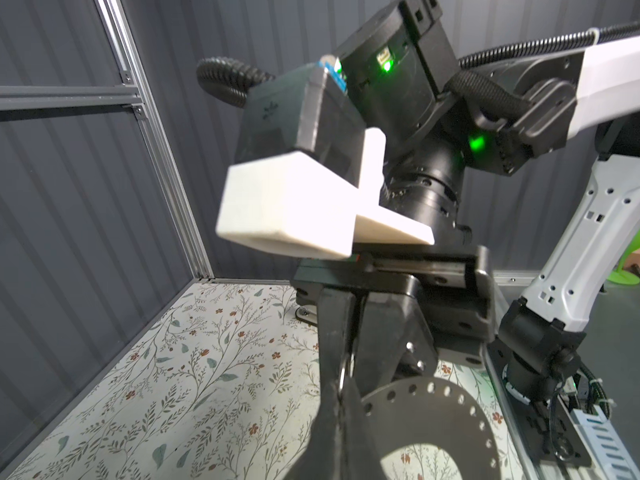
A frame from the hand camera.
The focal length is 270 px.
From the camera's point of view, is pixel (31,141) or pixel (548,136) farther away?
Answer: pixel (31,141)
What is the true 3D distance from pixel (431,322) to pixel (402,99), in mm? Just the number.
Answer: 110
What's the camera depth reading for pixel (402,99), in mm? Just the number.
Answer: 138
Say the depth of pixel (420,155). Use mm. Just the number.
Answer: 168
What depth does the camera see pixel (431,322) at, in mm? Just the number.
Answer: 137
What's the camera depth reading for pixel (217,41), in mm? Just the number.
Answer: 571
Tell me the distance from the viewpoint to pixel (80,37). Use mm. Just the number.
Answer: 534
